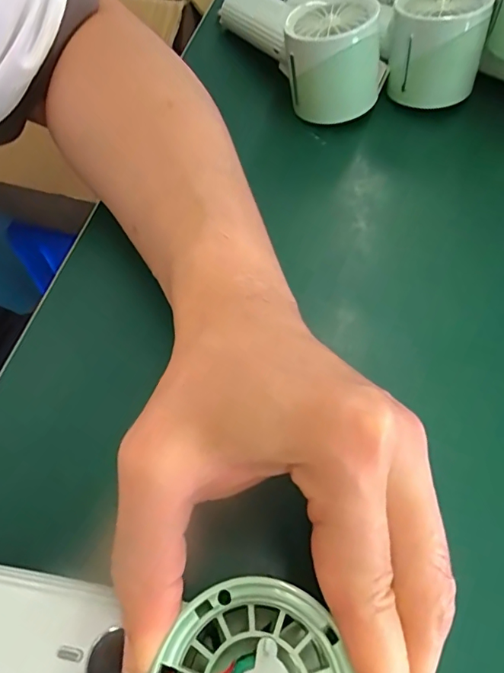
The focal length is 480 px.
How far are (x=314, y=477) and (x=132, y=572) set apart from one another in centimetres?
6.0

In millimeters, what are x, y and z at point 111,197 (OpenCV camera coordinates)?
(-78, -77, 264)

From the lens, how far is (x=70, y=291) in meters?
0.299

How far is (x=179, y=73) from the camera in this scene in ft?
0.881

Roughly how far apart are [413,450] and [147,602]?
91 mm

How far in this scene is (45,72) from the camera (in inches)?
11.09

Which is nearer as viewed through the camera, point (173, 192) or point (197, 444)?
point (197, 444)

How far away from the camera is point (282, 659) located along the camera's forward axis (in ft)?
0.491

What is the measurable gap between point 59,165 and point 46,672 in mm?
430

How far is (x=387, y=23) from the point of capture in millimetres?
340

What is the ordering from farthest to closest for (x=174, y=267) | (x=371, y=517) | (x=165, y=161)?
(x=165, y=161), (x=174, y=267), (x=371, y=517)

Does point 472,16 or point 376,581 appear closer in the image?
point 376,581

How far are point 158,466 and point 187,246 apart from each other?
0.094 m

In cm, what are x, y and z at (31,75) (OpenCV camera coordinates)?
(-12.8, -15.2, 27.3)

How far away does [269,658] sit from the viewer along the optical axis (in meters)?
0.150

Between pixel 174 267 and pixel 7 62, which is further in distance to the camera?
pixel 7 62

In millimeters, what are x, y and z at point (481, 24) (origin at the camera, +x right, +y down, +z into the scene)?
(142, -194, 298)

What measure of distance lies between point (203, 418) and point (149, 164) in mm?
144

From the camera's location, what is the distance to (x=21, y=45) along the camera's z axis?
257 millimetres

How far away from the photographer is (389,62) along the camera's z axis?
354 millimetres

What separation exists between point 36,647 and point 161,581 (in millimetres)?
57

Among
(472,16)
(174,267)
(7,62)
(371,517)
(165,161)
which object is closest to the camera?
(371,517)

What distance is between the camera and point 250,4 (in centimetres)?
39.6
